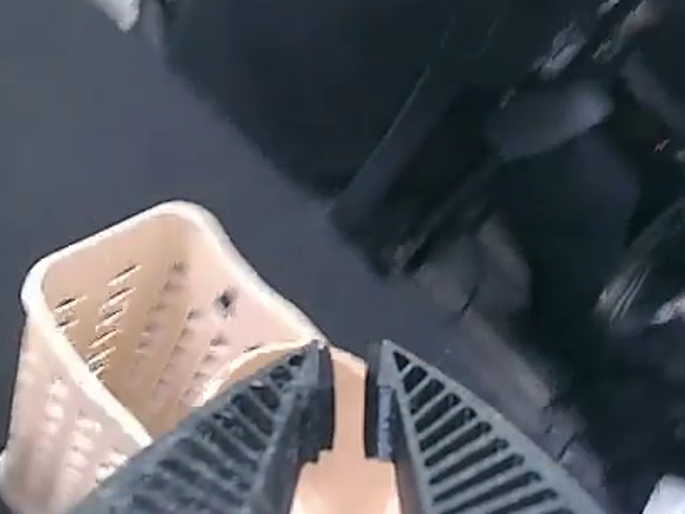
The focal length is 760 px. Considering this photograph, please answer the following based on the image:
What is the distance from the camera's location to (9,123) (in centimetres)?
48.6

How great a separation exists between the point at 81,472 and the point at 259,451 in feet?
0.785

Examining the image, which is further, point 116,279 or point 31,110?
point 31,110

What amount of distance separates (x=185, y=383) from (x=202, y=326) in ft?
0.141

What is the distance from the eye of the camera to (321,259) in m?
0.516

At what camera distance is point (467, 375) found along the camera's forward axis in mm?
517

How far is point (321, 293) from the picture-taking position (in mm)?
499

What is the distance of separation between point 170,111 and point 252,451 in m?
0.469

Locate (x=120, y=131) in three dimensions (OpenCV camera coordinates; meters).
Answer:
(-0.148, -0.083, 0.514)

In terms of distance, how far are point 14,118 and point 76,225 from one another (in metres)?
0.089

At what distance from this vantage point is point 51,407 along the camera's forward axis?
0.986 feet

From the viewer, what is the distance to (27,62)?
0.520 m

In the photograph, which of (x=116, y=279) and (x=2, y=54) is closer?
(x=116, y=279)

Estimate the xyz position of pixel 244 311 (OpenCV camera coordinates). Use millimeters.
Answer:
(-43, 24, 337)

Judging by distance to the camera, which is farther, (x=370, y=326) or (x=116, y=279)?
(x=370, y=326)

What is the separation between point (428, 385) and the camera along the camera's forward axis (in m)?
0.115

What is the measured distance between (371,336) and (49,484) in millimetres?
215

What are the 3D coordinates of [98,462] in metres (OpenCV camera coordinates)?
(-0.093, 0.078, 0.299)

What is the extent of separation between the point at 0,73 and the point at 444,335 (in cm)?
33.9

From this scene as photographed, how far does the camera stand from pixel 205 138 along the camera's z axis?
0.539 meters

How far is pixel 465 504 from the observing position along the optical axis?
92mm
